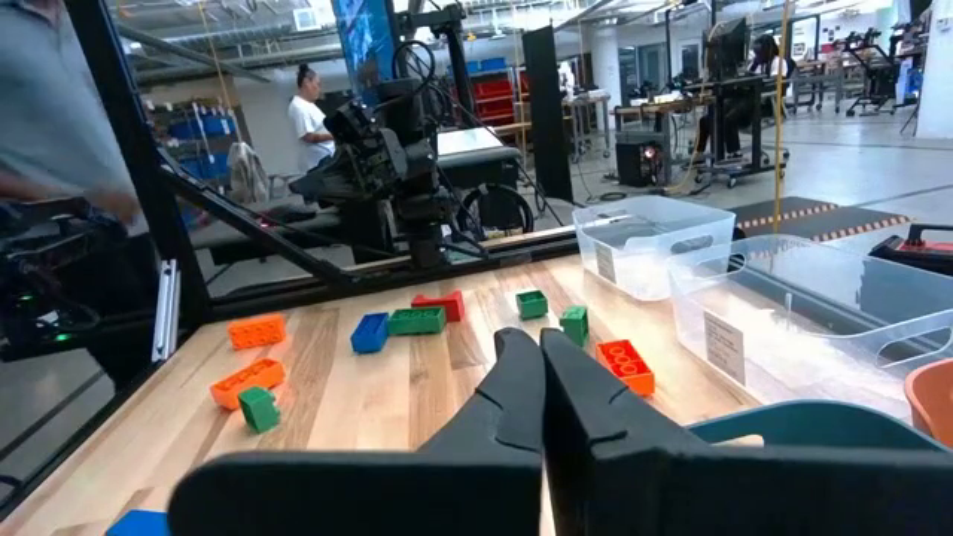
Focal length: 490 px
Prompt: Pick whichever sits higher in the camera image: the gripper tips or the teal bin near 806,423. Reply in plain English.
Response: The gripper tips are higher in the camera image.

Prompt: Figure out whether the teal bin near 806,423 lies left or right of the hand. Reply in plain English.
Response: Relative to my fingers, the teal bin near 806,423 is on my right.

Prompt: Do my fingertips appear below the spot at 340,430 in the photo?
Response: No.

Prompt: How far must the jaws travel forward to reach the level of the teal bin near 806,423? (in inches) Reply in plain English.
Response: The fingertips would draw level with the teal bin near 806,423 after a forward move of 4.2 inches.

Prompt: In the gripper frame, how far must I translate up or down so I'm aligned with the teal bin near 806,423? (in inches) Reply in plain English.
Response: The up/down move of the end effector in its own frame that lines it up with the teal bin near 806,423 is 4.0 inches down.

